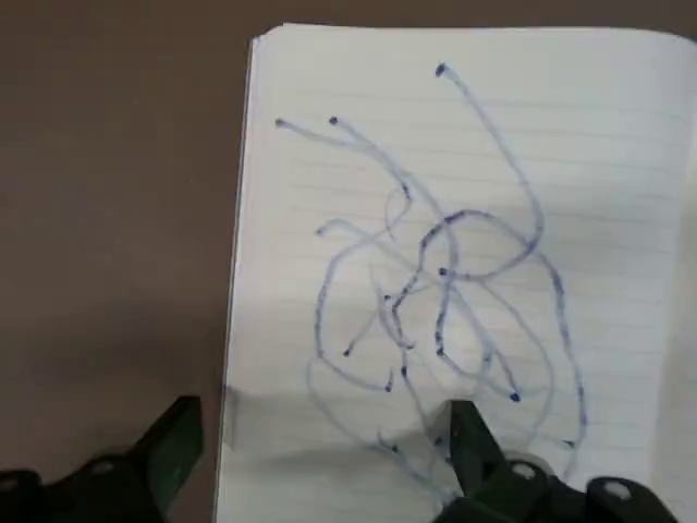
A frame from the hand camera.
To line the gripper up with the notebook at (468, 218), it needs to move 5 cm to the right.
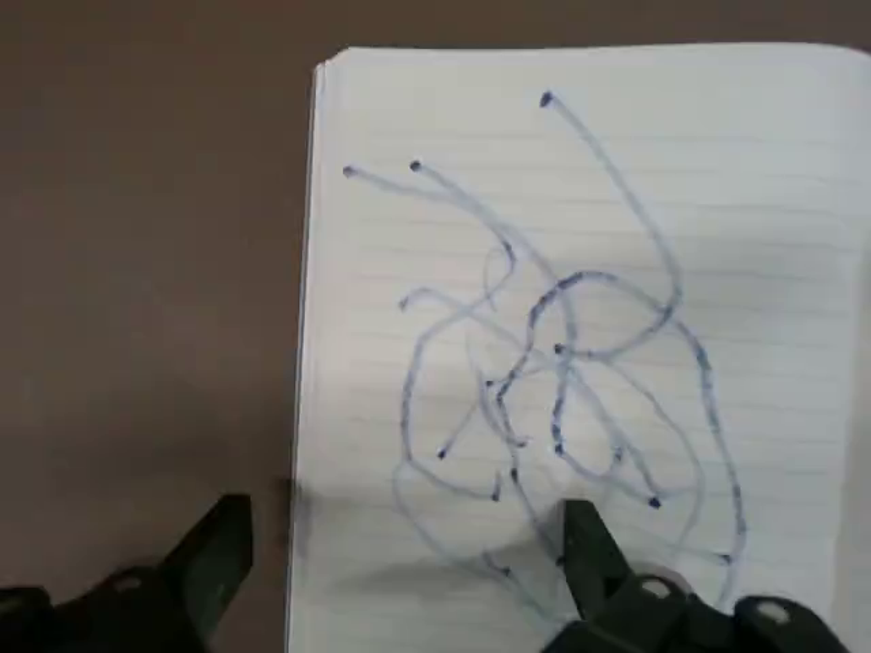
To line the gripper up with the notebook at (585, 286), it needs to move 5 cm to the right.
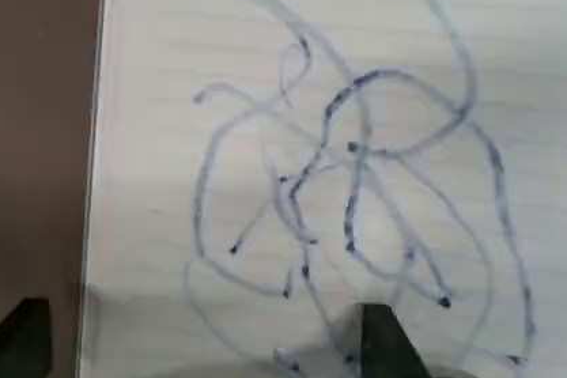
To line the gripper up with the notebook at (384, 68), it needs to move 5 cm to the right.
